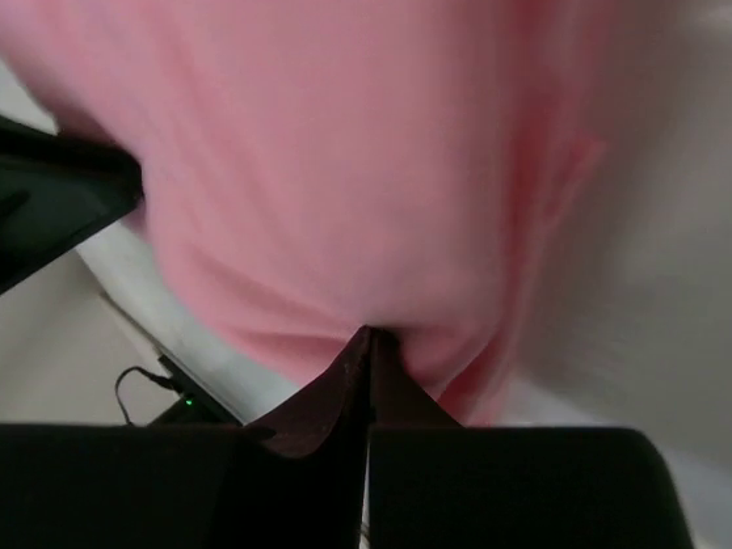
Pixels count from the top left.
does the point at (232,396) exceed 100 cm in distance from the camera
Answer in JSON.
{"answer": false}

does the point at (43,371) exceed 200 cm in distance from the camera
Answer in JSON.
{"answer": false}

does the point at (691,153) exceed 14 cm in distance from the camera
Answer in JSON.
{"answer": false}

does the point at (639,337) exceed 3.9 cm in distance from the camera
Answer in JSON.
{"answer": true}

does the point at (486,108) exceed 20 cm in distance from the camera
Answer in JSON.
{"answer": false}

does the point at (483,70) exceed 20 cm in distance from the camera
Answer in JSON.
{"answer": false}

